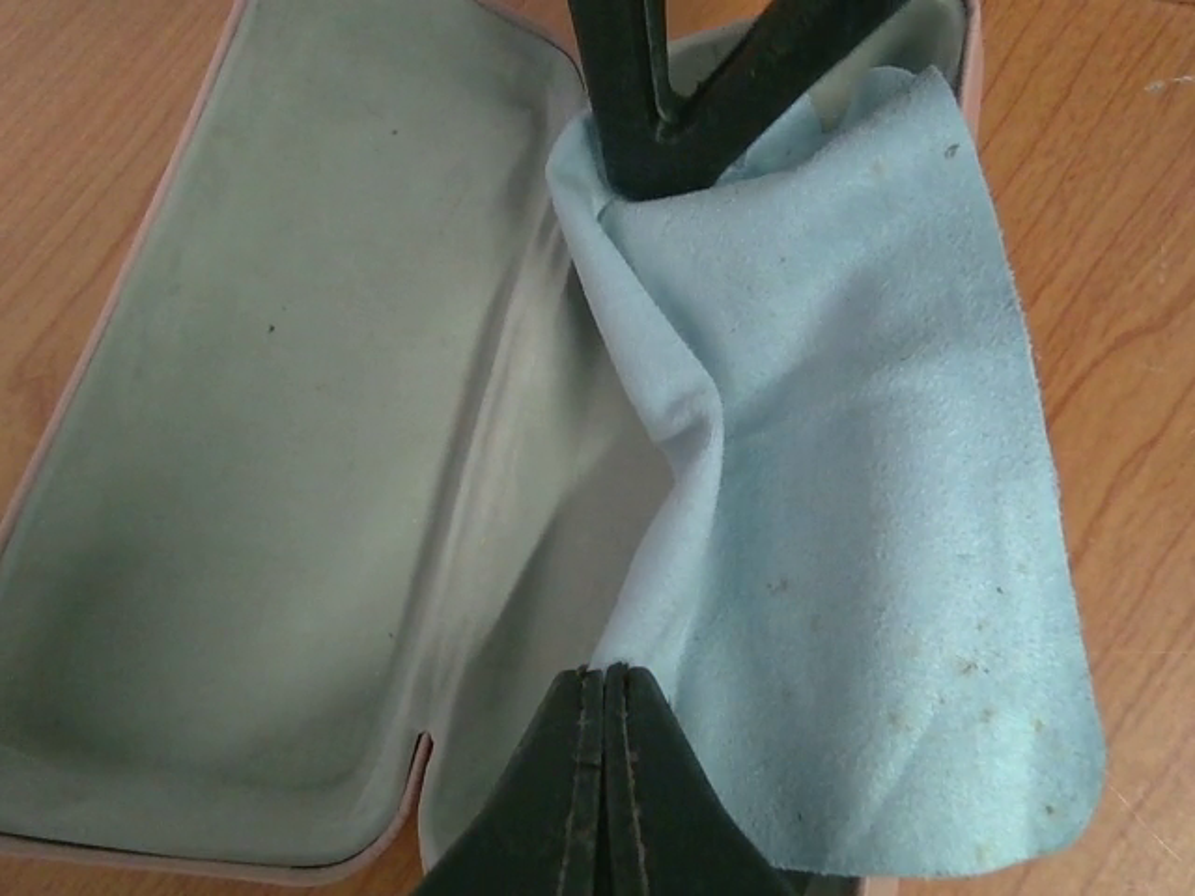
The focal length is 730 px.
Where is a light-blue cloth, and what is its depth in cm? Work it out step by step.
Position in the image: (848, 602)
Edges: (658, 515), (1051, 452)
Size in the image = √((1051 − 658)² + (515 − 452)²) = 398 px
Physical size ≈ 5.4 cm
Depth = focal length × physical size ÷ size in the image = 730 × 5.4 ÷ 398 = 9.9 cm
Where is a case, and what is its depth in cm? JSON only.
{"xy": [342, 448], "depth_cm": 13.3}
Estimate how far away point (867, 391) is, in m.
0.10
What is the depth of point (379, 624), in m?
0.13
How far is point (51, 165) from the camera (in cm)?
18.4
